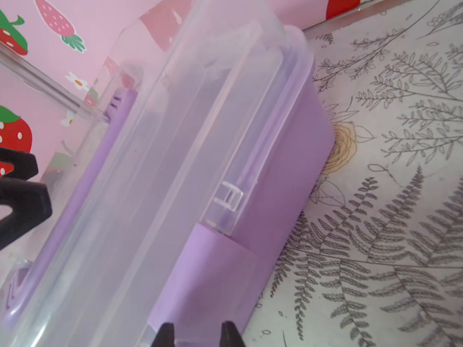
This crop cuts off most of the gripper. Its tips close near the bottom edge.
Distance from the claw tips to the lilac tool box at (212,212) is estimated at 4.8cm.
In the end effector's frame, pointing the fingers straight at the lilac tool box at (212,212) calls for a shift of 0.8cm right and 3.0cm up.
